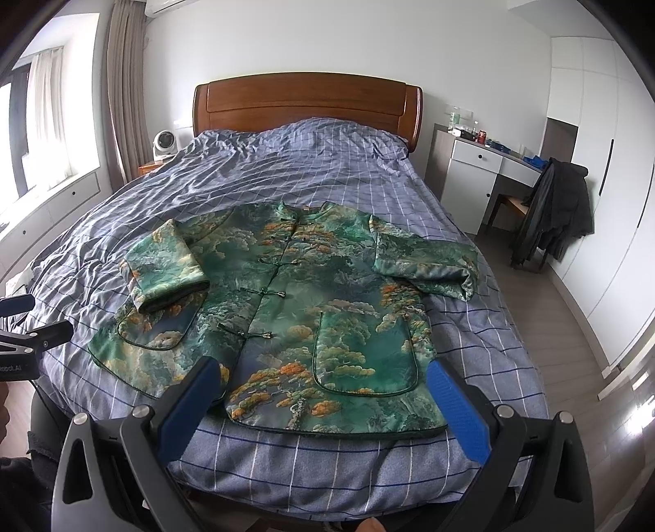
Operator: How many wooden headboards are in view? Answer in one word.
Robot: One
Operator: Depth to the small fan at column 164, row 143, please.
Robot: approximately 66.3 inches
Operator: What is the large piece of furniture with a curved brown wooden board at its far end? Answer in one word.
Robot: Bed
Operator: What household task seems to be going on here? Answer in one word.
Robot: Folding
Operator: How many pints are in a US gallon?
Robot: Eight pints
Operator: From where this photo was taken, how far away is the green jacket at column 295, row 311?
Robot: approximately 14.6 inches
